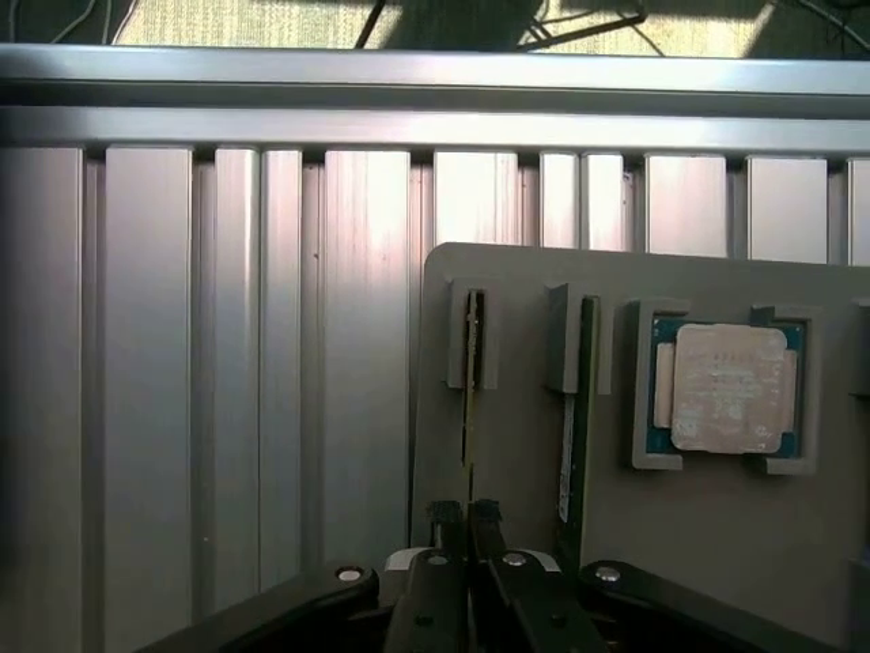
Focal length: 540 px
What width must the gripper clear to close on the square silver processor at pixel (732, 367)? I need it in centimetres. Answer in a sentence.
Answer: The true width of the square silver processor at pixel (732, 367) is 4.3 centimetres.
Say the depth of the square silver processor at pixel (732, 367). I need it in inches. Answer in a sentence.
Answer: The square silver processor at pixel (732, 367) appears at a camera distance of 7.1 inches.
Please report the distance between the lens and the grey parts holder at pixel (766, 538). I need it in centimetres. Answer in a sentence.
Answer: The grey parts holder at pixel (766, 538) sits 19.3 centimetres from the camera.
